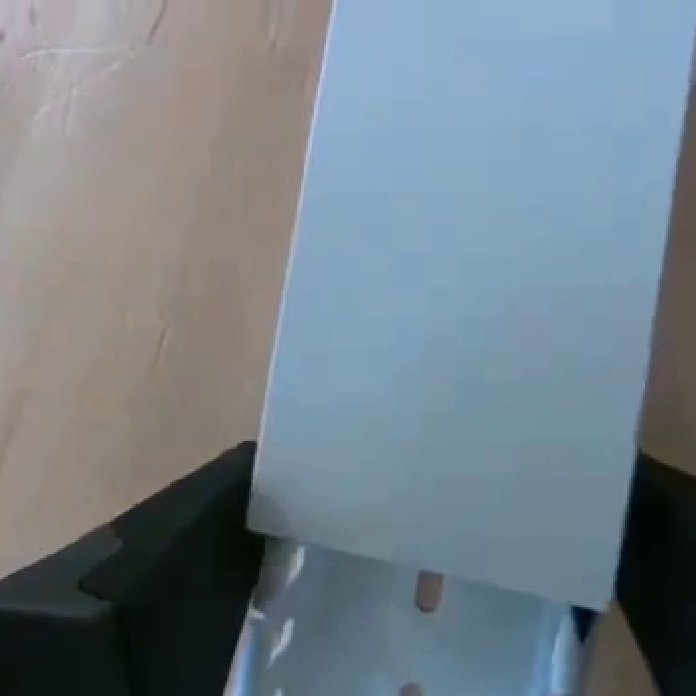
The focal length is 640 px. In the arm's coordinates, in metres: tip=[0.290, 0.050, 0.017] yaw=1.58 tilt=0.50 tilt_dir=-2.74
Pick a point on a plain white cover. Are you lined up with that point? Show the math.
Plain white cover: at (445, 465)
Where the gripper would land: (424, 472)
Error right in the picture ≈ 0.006 m
Error up in the picture ≈ 0.002 m
Picture right, in the arm's axes = (cos(yaw), sin(yaw)) = (cos(1.58), sin(1.58)) = (-0.009, 1.000)
Picture up, in the arm's axes = (-sin(yaw), cos(yaw)) = (-1.000, -0.009)
Move = error right × picture right + error up × picture up = 0.006 × (-0.009, 1.000) + 0.002 × (-1.000, -0.009) = (-0.002, 0.006) m
New position = tip + move = (0.290, 0.050) + (-0.002, 0.006) = (0.288, 0.056) m
Length of the move = √((-0.002)² + 0.006²) = 0.006 m
Lined up (within 0.02 m)? 0.006 < 0.02, so yes
